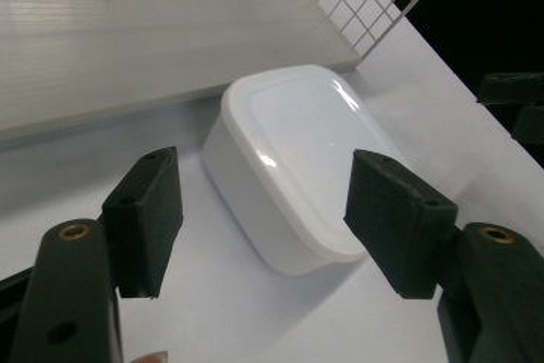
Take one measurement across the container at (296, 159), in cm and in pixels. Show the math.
Actual size ≈ 12.0 cm
Edges: (239, 80), (366, 253)
Apparent size = √((366 − 239)² + (253 − 80)²) = 215 px
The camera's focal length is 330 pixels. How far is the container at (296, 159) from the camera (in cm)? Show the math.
Distance = focal length × actual size / apparent size = 330 × 12.0 / 215 = 18.4 cm
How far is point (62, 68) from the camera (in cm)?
20.8
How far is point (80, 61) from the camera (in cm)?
21.7
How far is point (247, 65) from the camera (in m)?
0.286
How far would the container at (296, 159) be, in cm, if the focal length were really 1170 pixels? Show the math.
Distance = focal length × actual size / apparent size = 1170 × 12.0 / 215 = 65.3 cm
